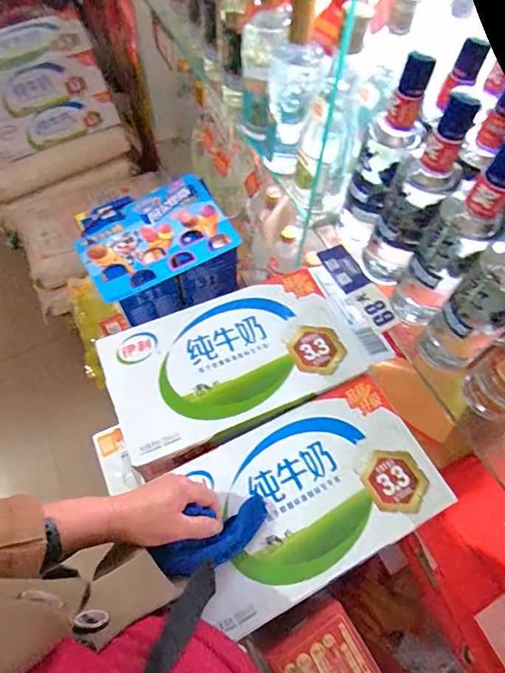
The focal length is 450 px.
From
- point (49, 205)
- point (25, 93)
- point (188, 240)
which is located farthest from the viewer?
point (49, 205)

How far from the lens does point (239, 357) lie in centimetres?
63.6

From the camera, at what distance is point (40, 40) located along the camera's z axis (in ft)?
3.506

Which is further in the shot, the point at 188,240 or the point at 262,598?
the point at 188,240

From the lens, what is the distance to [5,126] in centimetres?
113.3

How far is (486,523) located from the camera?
0.734 meters

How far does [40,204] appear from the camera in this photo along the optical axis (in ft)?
4.179

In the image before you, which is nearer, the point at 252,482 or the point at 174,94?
the point at 252,482

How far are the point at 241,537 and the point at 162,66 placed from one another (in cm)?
105.9

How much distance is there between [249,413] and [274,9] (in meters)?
0.548

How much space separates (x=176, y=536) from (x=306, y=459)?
19.7 cm

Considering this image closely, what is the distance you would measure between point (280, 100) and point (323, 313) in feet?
1.005

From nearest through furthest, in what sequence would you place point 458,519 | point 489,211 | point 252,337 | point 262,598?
point 489,211, point 262,598, point 252,337, point 458,519

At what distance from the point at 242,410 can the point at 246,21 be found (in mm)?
533

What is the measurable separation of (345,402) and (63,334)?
1.086 metres

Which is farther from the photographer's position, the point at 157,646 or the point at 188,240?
the point at 188,240

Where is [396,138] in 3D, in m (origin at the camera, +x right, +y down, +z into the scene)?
(0.173, -0.237, 0.537)

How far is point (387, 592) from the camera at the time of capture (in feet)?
3.164

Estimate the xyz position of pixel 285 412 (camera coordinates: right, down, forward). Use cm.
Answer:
(4.5, 10.4, 60.9)

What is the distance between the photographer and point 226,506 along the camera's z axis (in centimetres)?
53.7

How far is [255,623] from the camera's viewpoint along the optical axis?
49.0 cm

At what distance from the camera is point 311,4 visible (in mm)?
534

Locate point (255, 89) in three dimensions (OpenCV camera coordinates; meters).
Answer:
(0.004, -0.384, 0.697)
